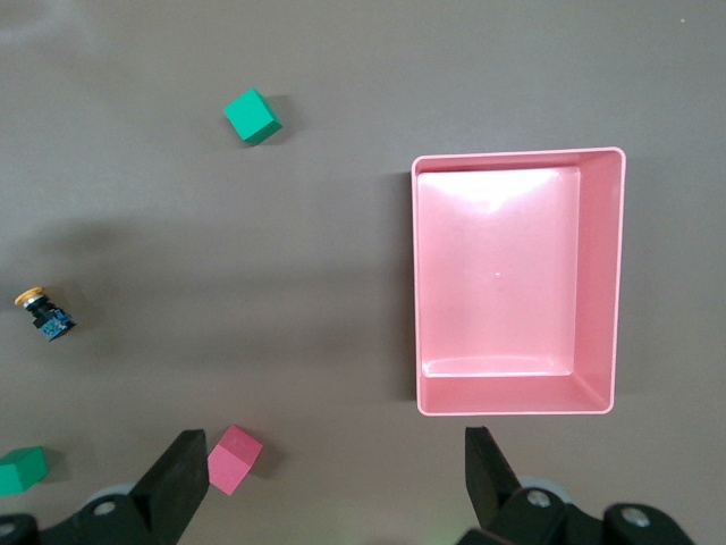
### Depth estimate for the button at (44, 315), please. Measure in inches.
Around 25.5in.

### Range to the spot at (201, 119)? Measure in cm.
The camera is 61.8cm from the spot at (201, 119).

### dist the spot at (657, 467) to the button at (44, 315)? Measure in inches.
The distance is about 37.3in.

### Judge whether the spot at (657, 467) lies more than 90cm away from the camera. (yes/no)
no

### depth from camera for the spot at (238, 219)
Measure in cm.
Roughly 63.8cm from the viewpoint.

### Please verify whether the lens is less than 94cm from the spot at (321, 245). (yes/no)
yes

